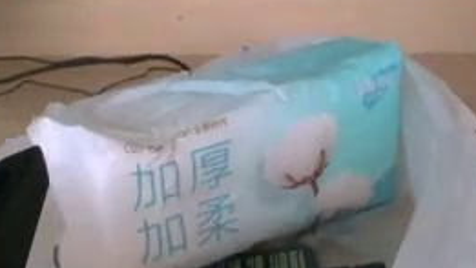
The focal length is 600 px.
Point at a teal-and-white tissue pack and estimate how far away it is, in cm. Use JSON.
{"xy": [208, 161], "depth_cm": 28.1}
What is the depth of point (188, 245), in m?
0.29
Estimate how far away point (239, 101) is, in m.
0.29
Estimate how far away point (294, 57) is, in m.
0.34
